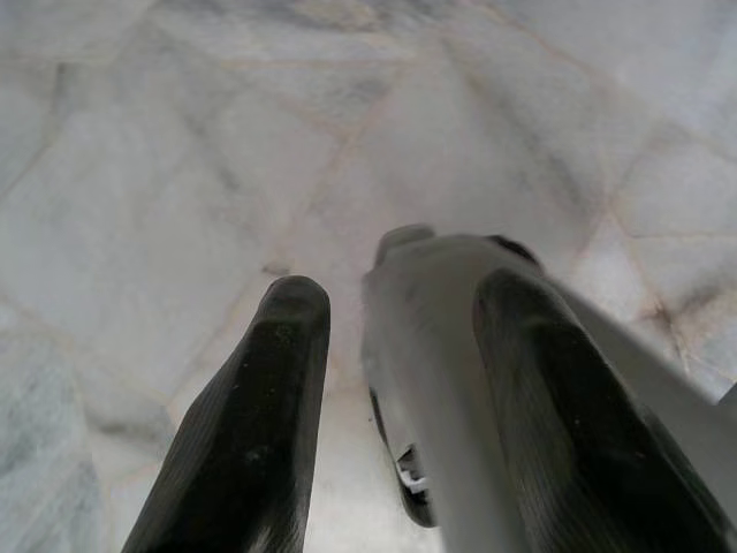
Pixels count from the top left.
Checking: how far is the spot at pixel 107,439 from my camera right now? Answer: The depth is 0.552 meters.
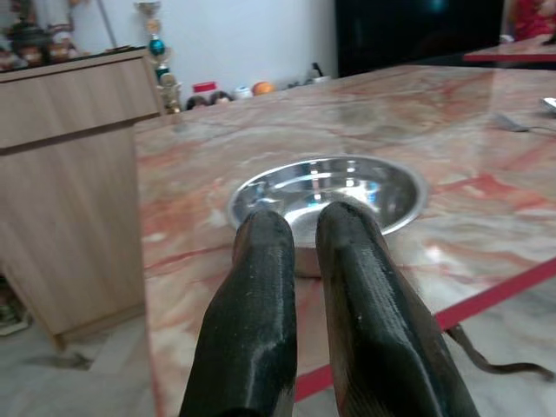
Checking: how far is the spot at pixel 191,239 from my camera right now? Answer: The depth is 0.339 meters.
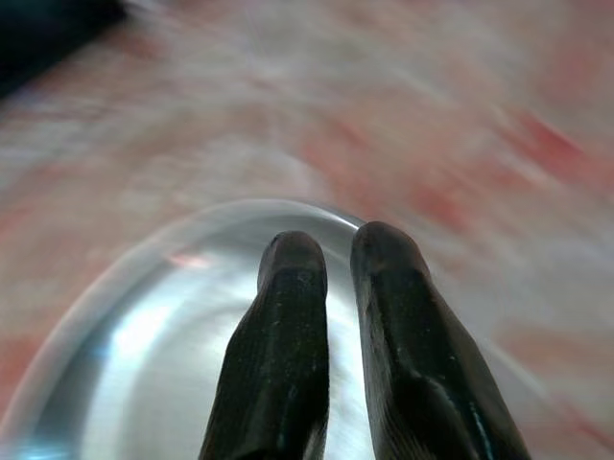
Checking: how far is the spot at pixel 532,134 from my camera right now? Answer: The depth is 0.229 meters.
